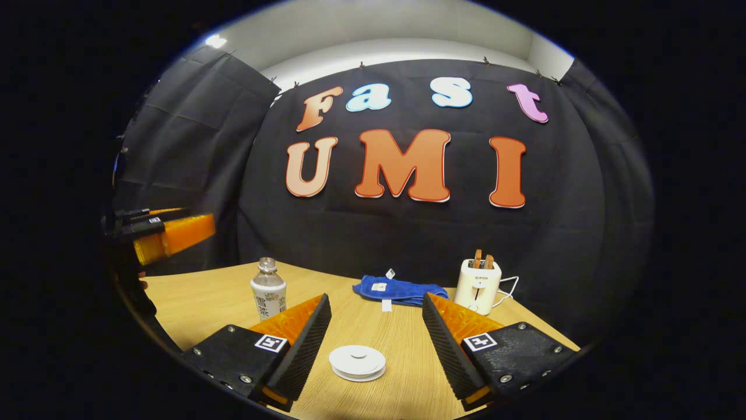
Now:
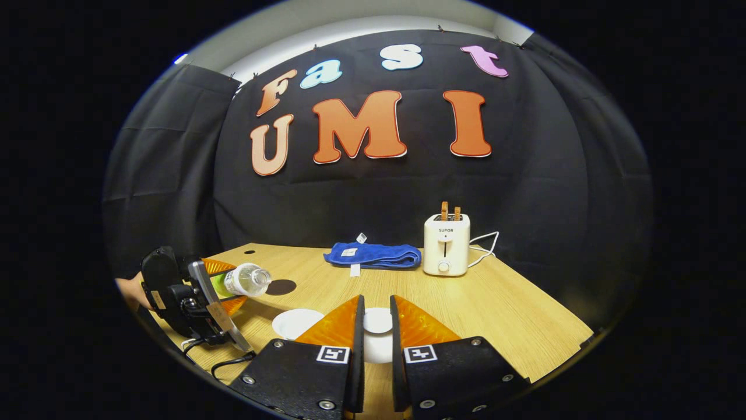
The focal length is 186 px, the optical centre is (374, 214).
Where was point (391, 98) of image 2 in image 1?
[440, 139]
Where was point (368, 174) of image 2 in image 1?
[407, 214]
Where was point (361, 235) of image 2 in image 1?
[390, 271]
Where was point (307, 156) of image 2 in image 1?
[346, 184]
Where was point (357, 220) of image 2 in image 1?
[389, 257]
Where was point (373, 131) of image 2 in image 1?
[420, 172]
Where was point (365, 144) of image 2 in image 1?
[410, 184]
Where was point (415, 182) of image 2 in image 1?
[452, 227]
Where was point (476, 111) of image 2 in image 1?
[517, 160]
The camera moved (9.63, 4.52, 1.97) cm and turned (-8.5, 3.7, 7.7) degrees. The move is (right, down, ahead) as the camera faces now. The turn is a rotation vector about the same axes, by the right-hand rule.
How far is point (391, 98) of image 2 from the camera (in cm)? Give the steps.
Same point in image 1: (440, 139)
Lens distortion: too large to triangulate
Depth by eye ≈ 56.5 cm
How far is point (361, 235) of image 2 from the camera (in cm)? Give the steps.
Same point in image 1: (390, 271)
Lens distortion: too large to triangulate
Depth by eye ≈ 71.1 cm
